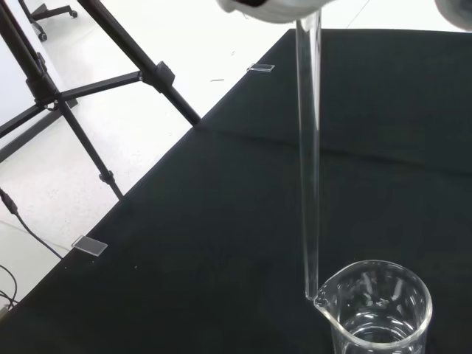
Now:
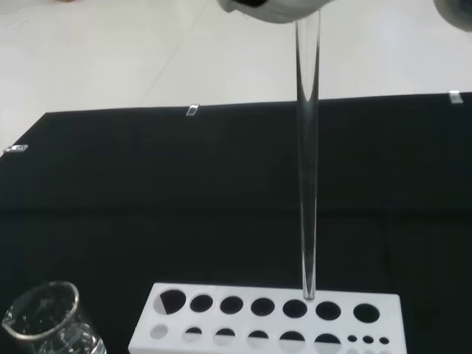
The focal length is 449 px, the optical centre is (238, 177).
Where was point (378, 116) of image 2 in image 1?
out of view
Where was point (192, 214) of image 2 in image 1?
out of view
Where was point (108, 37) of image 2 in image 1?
out of view
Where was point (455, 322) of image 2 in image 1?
out of view
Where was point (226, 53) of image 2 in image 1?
out of view
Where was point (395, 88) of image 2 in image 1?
out of view
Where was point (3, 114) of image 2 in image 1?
[207, 35]
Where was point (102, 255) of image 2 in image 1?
[392, 221]
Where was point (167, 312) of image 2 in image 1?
out of view
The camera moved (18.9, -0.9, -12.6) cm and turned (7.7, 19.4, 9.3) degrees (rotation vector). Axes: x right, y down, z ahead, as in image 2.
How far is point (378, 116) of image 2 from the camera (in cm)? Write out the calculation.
Match in image 1: out of view, so can't triangulate
Depth ≈ 81.0 cm
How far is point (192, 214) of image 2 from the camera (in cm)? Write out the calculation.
Match in image 1: out of view, so can't triangulate
Depth ≈ 65.4 cm
